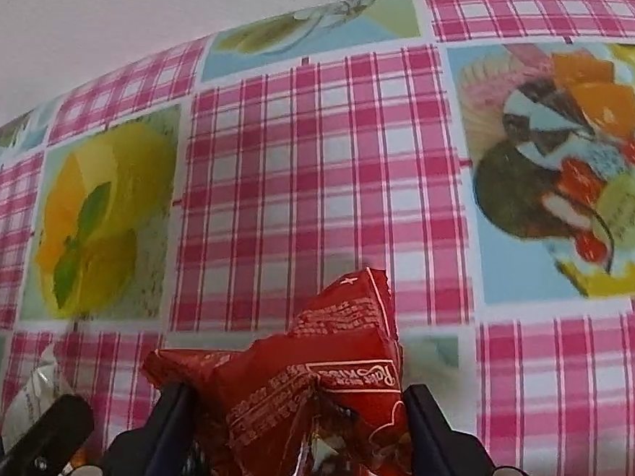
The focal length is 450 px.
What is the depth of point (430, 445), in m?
0.088
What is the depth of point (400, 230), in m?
0.161
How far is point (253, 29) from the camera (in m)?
0.221
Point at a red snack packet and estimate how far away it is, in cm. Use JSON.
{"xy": [326, 379], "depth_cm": 9.6}
